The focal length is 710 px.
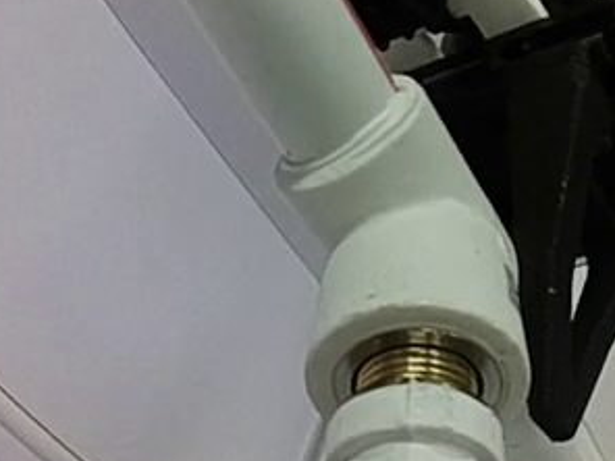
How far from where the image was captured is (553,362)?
135 mm

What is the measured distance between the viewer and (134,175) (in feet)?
2.60

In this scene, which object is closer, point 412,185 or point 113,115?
point 412,185

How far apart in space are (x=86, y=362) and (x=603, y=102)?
617mm

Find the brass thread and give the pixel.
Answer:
(420,362)

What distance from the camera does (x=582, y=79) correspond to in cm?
14.8

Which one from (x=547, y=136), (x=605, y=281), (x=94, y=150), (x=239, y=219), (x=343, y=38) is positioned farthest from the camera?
(x=239, y=219)

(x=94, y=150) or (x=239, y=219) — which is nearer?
(x=94, y=150)

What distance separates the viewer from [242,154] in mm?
905

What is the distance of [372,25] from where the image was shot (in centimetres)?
16.0

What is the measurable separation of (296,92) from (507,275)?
5.2cm

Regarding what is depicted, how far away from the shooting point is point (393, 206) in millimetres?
129

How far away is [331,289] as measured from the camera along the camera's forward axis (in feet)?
0.41

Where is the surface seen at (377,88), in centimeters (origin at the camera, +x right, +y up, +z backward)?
(1.3, 2.6, -12.7)

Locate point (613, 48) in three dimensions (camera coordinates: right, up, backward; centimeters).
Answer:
(7.4, 4.4, -15.7)

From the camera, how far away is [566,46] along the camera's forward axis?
6.03 inches

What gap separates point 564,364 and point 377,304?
0.05 metres

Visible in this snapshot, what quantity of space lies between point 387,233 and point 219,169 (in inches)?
31.27
